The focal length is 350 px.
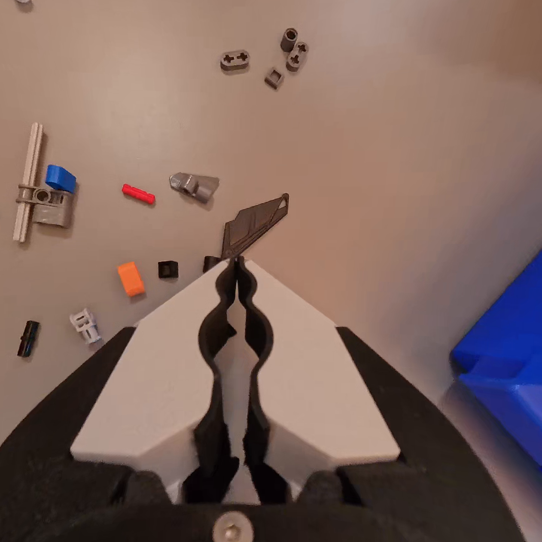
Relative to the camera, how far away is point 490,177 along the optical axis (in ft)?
0.722

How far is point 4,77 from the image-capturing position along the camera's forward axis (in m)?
0.157

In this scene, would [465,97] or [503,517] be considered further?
[465,97]

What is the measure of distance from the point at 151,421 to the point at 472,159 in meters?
0.226

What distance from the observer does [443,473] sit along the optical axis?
0.062 metres

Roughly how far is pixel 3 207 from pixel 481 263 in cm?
25.0

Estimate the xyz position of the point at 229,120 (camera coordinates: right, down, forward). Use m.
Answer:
(-0.023, -0.077, 0.184)

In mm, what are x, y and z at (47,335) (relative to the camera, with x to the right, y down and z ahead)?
(-104, 30, 148)

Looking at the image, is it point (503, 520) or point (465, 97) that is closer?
point (503, 520)

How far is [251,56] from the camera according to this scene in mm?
191

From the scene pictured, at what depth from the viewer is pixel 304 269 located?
184 millimetres

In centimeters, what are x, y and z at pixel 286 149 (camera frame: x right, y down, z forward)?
(0.6, -6.3, 19.0)

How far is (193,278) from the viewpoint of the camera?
169 mm

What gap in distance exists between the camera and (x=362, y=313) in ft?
0.621

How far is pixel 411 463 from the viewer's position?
0.063 metres

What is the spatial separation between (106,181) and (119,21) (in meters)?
0.082

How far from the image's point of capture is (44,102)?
161mm

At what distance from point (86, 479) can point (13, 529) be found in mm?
11

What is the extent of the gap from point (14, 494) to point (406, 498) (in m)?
0.065

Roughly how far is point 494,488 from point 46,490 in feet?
0.249
